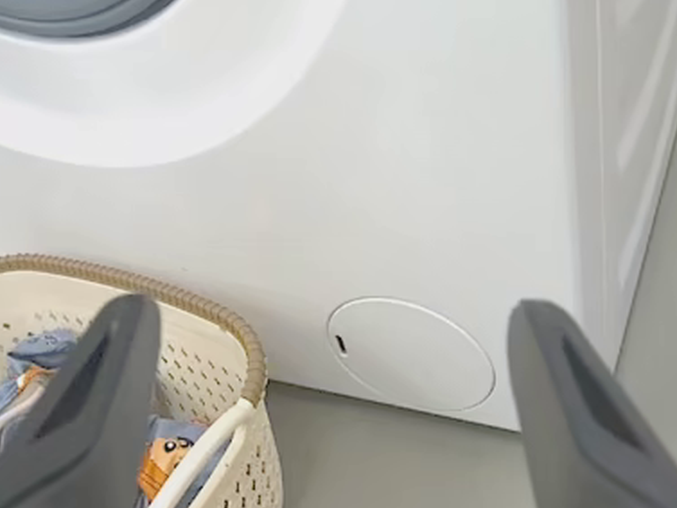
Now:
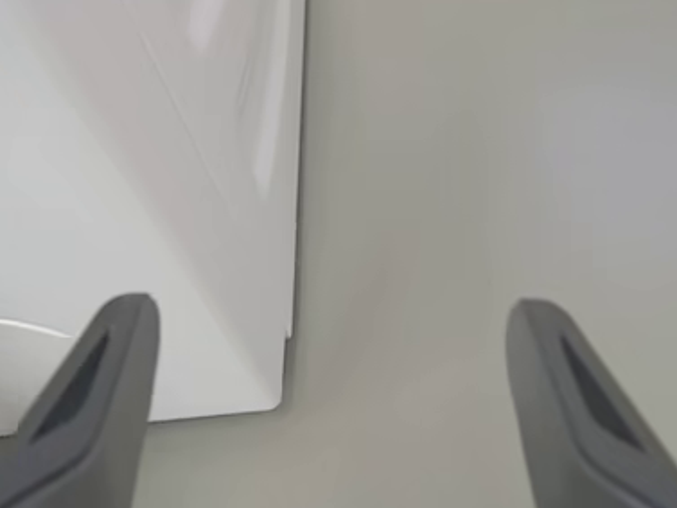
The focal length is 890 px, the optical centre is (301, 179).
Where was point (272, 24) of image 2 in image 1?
[652, 165]
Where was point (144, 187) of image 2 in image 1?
[579, 251]
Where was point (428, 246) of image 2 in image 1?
out of view
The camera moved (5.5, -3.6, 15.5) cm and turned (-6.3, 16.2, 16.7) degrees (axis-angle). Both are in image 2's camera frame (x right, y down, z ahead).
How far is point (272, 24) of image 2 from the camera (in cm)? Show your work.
Same point in image 1: (652, 165)
Lens distortion: small
Without the rotation = (652, 165) rotated by (6.3, -16.2, -16.7) degrees = (358, 11)
Shift in x = 358 − 272 = 86 px
Pixels from centre = 358 − 301 = 57 px
Depth = (focal length × move right − pixels from centre × move ahead) / shift = (890 × 5.5 − 57 × 15.5) / 86 = (4895 − 883.5) / 86 = 4011.5 / 86 = 46.6 cm
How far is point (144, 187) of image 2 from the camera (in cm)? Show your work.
Same point in image 1: (579, 251)
Lens distortion: small
Without the rotation = (579, 251) rotated by (6.3, -16.2, -16.7) degrees = (317, 109)
Shift in x = 317 − 144 = 173 px
Pixels from centre = 317 − 301 = 16 px
Depth = (focal length × move right − pixels from centre × move ahead) / shift = (890 × 5.5 − 16 × 15.5) / 173 = (4895 − 248) / 173 = 4647 / 173 = 26.9 cm
